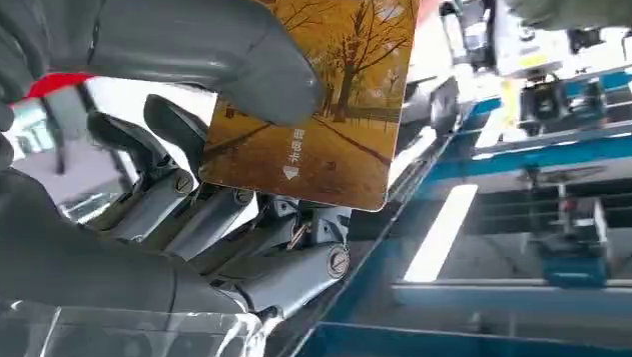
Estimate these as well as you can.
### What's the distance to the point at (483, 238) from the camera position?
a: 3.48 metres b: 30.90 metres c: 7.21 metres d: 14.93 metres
a

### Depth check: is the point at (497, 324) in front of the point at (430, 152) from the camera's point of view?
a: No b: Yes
b

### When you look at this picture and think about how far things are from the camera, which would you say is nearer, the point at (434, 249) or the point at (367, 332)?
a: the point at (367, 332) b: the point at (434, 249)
a

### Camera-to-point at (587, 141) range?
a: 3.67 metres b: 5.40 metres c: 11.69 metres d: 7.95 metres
a

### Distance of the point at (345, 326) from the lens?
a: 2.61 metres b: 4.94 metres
a

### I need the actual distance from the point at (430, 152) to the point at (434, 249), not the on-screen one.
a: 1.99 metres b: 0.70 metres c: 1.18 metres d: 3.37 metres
a

